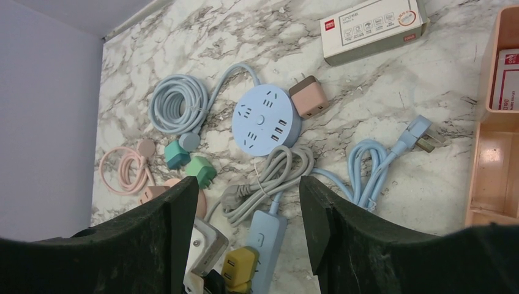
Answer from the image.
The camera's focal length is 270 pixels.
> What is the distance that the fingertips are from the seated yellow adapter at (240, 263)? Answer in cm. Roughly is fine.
23 cm.
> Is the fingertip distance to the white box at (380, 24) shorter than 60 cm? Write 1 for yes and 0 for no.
1
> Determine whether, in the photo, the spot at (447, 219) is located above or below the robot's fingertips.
Below.
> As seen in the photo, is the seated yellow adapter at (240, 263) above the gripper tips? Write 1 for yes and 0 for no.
0.
